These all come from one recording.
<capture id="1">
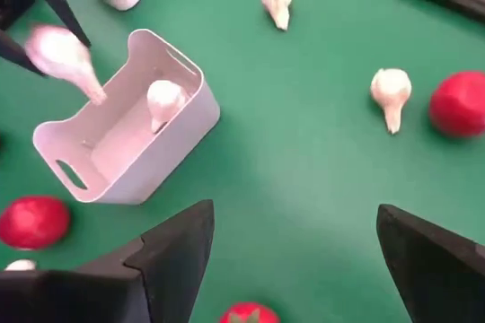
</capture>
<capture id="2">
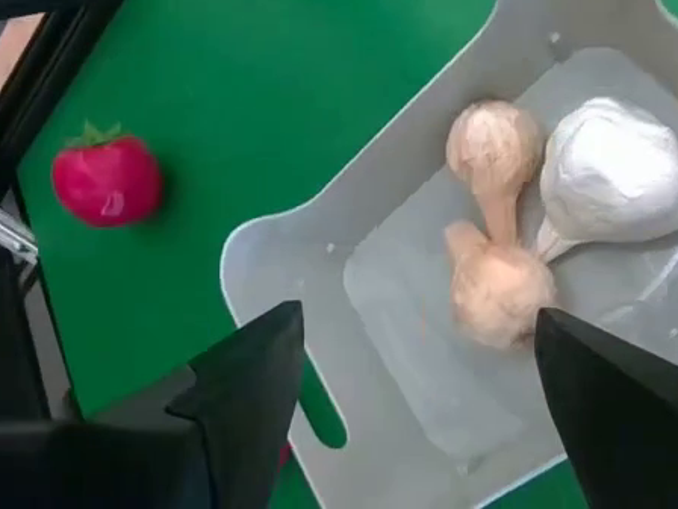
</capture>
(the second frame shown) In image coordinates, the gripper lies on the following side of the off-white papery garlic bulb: left.
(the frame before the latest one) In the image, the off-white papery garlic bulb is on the left.
